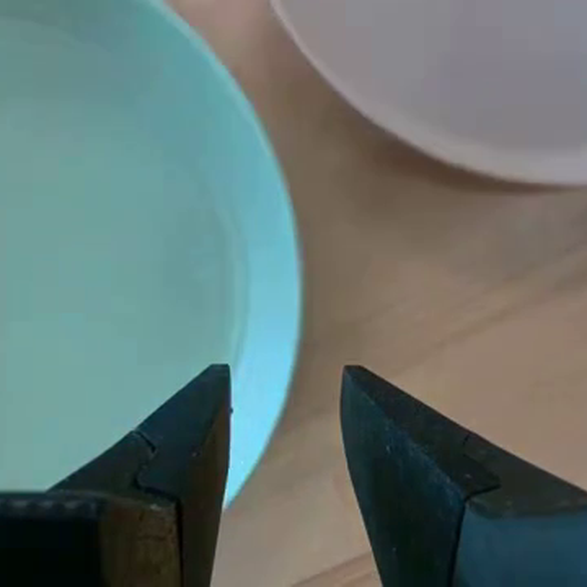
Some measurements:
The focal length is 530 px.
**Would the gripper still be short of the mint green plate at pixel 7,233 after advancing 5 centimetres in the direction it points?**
Yes.

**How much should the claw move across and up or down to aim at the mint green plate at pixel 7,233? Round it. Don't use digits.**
Left: nine centimetres, up: one centimetre.

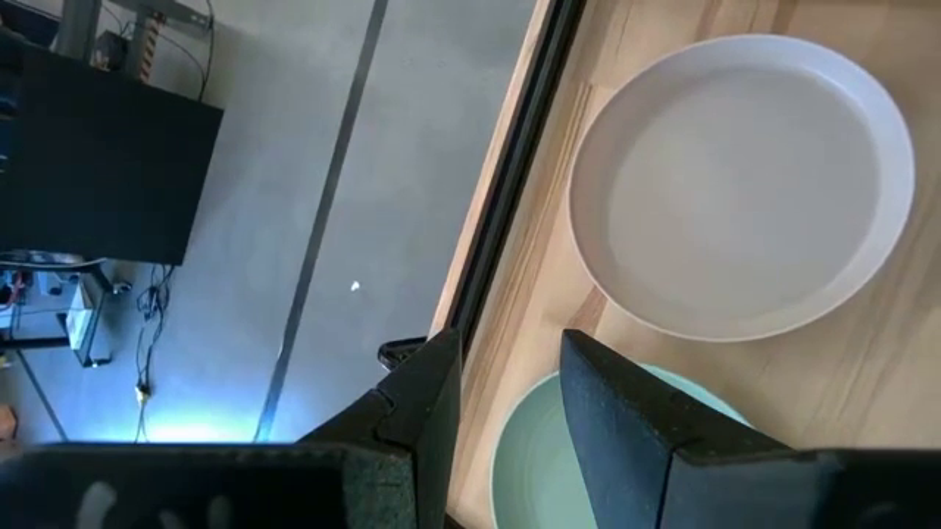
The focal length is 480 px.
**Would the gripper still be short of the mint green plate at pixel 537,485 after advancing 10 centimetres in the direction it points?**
Yes.

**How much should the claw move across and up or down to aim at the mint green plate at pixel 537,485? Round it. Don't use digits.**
Right: four centimetres, down: twenty-two centimetres.

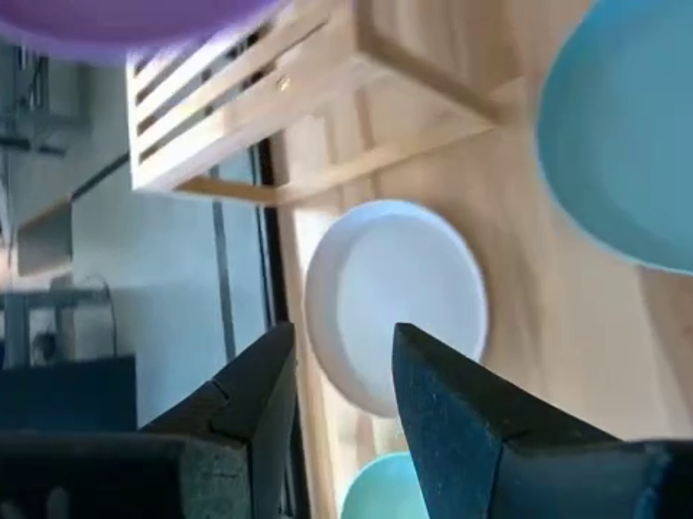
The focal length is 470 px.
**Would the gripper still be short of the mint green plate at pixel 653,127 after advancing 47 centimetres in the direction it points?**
No.

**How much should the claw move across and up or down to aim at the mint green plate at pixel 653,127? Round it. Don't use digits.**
Right: twenty centimetres, up: four centimetres.

